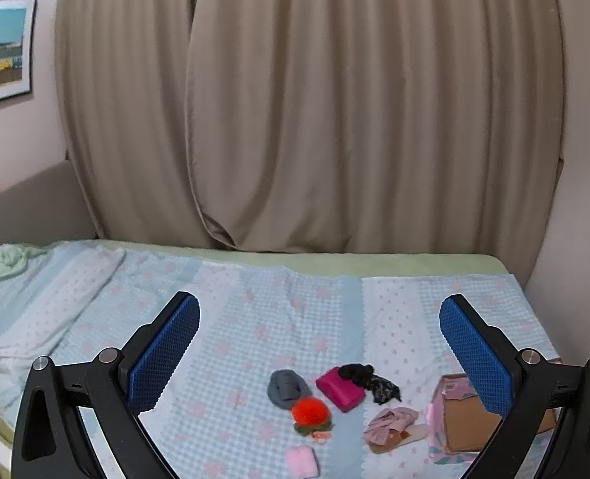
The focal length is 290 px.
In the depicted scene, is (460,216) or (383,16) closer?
(383,16)

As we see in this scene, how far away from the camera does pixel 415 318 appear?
2.376 ft

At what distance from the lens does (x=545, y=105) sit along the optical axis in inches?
22.64

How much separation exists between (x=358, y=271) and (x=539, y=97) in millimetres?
874

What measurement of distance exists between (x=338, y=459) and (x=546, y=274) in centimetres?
93.6

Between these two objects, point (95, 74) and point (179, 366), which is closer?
point (179, 366)

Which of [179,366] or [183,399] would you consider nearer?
[183,399]

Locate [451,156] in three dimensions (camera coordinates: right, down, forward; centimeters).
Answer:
(52.3, -27.3, 82.9)

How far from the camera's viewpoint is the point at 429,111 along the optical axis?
0.74 meters

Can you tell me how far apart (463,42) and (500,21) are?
0.570 feet

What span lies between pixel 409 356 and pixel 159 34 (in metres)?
1.19

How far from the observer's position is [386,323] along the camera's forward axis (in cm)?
73.1

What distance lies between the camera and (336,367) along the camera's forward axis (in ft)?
2.00

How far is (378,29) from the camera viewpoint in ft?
2.06

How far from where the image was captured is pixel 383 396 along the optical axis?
526mm

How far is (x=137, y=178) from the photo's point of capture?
1.01 meters

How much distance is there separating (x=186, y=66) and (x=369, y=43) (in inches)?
21.96

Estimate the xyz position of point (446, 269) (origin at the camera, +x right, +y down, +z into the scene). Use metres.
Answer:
(0.521, 0.111, 0.891)

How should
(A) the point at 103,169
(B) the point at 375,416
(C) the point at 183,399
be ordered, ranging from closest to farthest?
(B) the point at 375,416 → (C) the point at 183,399 → (A) the point at 103,169

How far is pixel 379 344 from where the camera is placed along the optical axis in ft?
2.21

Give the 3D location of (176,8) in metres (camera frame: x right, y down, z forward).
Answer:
(-0.401, -0.713, 0.626)

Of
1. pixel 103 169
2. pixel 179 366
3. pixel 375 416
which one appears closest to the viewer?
pixel 375 416

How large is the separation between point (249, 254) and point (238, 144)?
421mm
